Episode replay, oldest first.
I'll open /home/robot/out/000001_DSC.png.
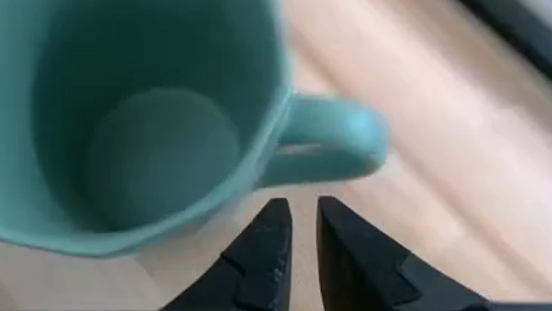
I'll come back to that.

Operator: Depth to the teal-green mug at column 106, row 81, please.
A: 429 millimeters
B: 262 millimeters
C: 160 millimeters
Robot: C
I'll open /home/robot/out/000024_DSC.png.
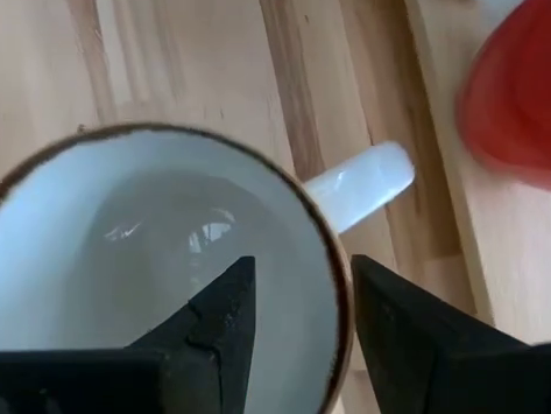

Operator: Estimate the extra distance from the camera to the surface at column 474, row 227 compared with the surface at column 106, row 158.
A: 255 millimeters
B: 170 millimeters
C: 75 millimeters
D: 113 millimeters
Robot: C
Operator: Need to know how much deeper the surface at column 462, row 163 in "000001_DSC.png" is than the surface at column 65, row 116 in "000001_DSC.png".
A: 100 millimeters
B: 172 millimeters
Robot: A
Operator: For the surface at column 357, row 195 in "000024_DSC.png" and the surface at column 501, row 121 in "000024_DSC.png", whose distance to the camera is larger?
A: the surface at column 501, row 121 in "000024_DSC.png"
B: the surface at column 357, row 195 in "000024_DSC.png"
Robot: A
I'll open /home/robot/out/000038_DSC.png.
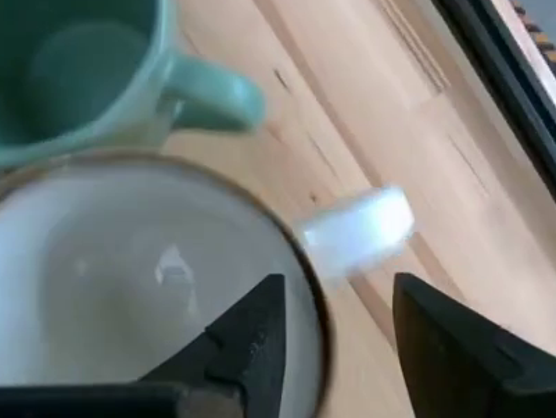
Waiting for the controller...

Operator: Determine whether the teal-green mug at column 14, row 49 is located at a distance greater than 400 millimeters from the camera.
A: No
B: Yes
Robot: A
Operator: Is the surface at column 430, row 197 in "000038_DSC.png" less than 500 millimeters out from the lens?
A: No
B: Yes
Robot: B
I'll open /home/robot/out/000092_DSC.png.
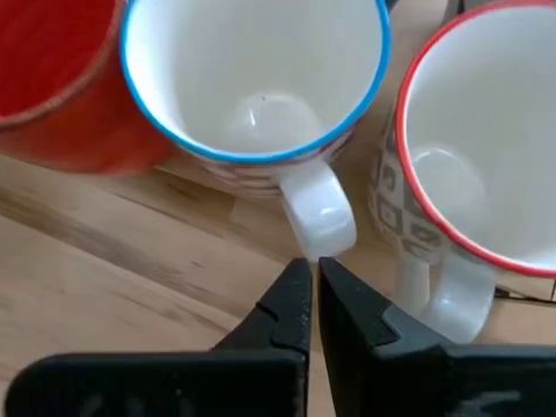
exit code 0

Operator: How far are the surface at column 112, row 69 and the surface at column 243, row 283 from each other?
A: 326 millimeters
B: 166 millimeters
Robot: B
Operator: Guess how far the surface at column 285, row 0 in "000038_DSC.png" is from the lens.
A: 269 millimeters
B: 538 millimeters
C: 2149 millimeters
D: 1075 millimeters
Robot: A
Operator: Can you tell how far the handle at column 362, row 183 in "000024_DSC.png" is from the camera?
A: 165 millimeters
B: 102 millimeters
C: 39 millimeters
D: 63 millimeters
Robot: B
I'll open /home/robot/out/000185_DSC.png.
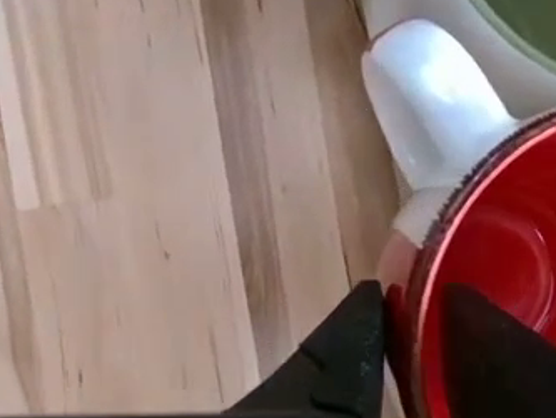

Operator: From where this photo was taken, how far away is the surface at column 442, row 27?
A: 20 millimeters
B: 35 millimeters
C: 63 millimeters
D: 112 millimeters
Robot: D
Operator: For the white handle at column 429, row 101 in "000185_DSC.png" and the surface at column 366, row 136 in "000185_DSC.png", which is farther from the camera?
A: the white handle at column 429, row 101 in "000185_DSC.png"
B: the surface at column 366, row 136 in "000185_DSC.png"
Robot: B
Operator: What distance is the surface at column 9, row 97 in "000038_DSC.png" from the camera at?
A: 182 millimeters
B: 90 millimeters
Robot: A
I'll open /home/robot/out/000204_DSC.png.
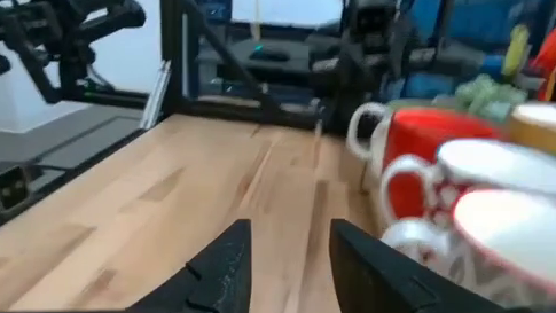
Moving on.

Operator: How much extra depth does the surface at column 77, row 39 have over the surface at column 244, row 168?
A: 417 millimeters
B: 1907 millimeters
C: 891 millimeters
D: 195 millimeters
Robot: D
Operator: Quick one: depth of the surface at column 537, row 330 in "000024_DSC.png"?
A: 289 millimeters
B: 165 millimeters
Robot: B
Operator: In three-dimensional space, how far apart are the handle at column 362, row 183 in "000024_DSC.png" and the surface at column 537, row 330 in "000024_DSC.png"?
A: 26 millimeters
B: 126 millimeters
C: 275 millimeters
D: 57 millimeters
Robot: B
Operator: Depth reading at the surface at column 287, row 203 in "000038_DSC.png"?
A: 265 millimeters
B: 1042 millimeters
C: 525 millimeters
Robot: A
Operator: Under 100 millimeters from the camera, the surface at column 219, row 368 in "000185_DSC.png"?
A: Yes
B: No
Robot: B
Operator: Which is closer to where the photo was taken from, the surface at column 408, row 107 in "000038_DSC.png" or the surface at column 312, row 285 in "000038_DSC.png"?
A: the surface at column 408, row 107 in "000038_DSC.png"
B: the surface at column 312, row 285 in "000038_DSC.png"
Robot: B
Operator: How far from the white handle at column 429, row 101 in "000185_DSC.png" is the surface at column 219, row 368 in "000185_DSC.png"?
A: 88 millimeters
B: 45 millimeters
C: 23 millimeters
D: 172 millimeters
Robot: D
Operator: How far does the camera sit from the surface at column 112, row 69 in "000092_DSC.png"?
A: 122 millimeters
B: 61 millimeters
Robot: A
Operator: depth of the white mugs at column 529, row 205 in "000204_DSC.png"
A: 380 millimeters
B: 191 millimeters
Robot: B
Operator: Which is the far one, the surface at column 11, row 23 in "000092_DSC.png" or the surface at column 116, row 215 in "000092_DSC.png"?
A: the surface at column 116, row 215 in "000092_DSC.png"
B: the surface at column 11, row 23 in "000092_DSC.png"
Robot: A
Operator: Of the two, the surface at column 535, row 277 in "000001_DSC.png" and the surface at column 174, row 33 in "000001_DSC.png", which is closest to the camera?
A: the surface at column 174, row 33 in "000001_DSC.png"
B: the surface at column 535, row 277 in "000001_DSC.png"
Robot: A
